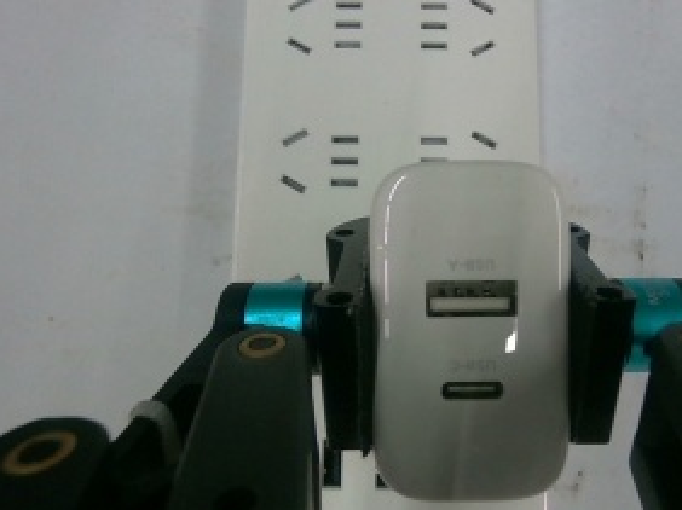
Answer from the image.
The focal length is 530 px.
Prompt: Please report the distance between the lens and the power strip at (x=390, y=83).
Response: 15.2 centimeters

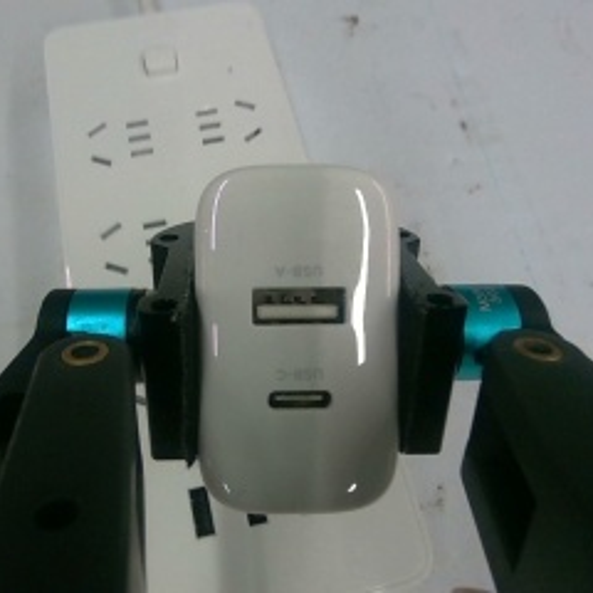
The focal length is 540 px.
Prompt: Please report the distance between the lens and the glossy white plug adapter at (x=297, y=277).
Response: 9.3 centimeters

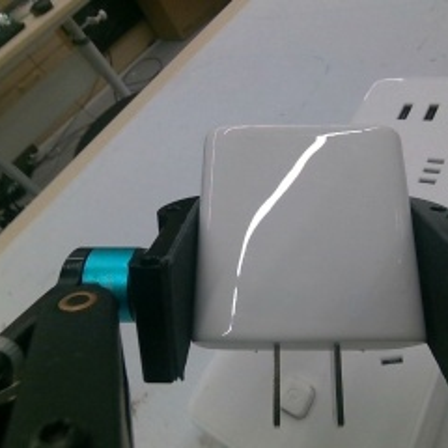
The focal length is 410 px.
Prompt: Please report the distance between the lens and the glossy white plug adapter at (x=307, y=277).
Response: 8.8 centimeters

